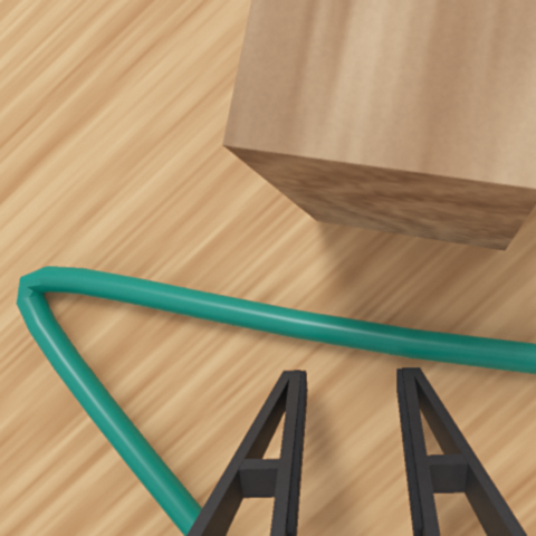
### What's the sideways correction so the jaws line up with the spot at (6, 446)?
Left: 3.1 inches

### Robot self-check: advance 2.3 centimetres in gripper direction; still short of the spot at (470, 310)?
No

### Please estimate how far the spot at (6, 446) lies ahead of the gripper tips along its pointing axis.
Approx. 0.3 inches

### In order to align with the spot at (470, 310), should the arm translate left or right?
Right

